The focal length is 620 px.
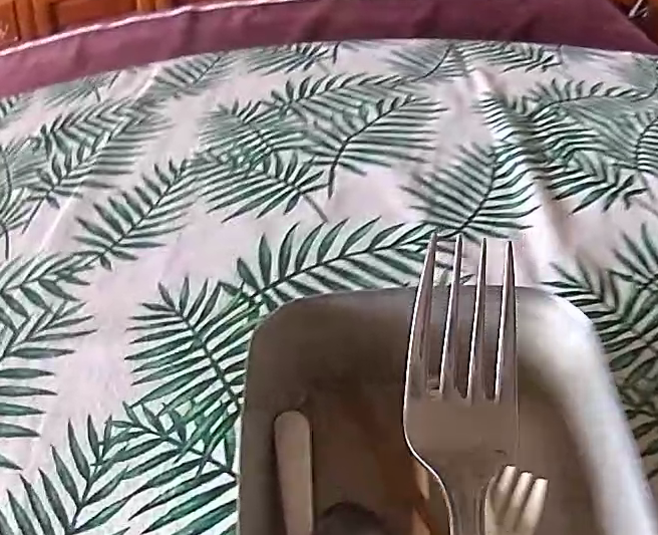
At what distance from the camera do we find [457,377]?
0.15 m

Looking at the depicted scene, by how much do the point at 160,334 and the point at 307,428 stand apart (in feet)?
0.33

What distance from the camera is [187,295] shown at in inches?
12.39

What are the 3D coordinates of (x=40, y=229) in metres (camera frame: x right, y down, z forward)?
(-0.192, -0.034, 0.380)

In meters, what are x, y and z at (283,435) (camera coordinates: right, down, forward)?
(-0.019, 0.064, 0.233)

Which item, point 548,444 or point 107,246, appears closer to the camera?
point 548,444

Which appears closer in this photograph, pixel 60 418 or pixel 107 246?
pixel 60 418

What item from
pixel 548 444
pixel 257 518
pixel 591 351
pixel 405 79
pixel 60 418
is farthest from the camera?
pixel 405 79

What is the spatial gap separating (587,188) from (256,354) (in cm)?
25.9

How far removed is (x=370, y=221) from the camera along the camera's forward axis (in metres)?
0.35

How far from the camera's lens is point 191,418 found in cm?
25.6

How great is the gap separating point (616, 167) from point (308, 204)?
0.21 m

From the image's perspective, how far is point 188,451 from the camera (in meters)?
0.24

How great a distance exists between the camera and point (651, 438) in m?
0.23

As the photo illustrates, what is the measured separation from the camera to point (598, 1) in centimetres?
102.1

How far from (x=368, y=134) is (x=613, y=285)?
20.1 cm

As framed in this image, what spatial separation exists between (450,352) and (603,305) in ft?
0.57

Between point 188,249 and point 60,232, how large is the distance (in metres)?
0.10

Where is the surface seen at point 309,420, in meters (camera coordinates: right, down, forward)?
(-0.009, 0.060, 0.242)

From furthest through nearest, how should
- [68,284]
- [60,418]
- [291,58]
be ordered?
[291,58] > [68,284] > [60,418]

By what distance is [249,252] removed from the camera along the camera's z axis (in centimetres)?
33.5

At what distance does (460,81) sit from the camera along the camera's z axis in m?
0.49
